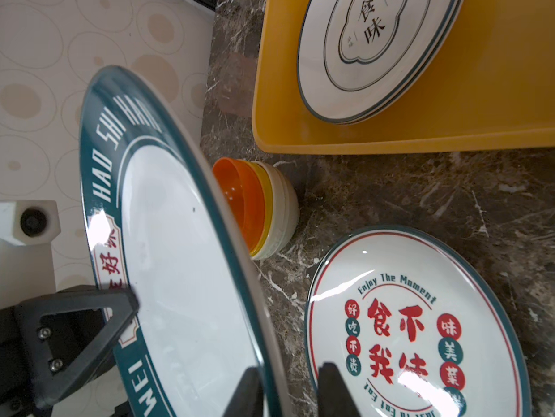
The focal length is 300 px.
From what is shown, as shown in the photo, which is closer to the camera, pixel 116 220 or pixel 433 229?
pixel 116 220

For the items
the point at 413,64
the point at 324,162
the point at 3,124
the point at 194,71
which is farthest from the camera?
the point at 194,71

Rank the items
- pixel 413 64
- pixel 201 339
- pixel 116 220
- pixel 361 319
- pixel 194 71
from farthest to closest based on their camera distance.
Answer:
pixel 194 71
pixel 361 319
pixel 413 64
pixel 116 220
pixel 201 339

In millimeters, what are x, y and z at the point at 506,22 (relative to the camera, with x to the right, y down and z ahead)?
(166, -126, 210)

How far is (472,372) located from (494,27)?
236 millimetres

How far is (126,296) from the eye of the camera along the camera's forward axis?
20.2cm

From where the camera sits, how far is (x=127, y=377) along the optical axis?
0.205 metres

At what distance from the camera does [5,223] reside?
22.4 centimetres

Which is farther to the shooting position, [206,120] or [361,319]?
[206,120]

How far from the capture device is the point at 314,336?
1.053ft

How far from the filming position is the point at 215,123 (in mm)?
647

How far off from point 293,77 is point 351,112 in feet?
0.409

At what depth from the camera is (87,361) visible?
0.664 ft

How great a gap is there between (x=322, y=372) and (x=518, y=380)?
164 millimetres

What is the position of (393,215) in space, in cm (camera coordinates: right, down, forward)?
(10.9, 0.6, 27.8)

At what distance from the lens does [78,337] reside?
224 mm

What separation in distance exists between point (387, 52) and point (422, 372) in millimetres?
260

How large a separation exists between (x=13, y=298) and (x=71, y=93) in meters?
0.534

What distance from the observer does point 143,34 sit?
0.687 metres

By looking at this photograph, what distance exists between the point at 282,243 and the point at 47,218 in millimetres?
218

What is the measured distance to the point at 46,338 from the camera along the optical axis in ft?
0.678

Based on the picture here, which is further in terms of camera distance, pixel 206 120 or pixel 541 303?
pixel 206 120

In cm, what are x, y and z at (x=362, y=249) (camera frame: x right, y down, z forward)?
(8.1, 3.6, 28.1)
